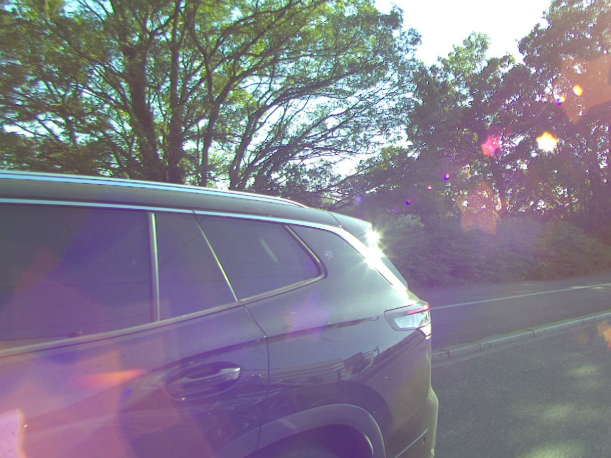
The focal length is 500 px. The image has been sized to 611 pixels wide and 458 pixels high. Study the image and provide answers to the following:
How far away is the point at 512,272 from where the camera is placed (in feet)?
42.6

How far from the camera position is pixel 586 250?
15.5 meters

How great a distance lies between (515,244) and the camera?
13103mm

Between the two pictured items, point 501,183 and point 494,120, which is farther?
point 501,183

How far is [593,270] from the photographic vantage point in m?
15.5

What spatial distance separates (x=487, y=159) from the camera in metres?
21.3

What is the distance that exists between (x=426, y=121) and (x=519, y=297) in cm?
438

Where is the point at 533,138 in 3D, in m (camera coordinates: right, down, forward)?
(9.33, -3.55, 19.58)

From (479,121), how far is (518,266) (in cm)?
888

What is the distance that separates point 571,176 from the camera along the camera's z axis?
17.4m

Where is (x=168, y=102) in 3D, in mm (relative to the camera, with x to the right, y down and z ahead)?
(-2644, -2388, 10238)

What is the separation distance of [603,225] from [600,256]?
3756 mm

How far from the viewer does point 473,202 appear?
22418mm

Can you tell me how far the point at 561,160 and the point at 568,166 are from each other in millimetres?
904

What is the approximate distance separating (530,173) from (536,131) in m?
1.79

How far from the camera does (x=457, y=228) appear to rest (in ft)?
41.3

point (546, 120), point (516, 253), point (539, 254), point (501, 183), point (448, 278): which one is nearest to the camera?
point (448, 278)

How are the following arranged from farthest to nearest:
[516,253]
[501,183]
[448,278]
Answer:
1. [501,183]
2. [516,253]
3. [448,278]

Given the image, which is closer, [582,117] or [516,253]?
[516,253]

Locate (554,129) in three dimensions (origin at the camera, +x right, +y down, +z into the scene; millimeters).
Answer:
(9753, -3748, 18653)

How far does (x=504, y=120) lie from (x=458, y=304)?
13880 mm

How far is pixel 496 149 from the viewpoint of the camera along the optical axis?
20.9 metres
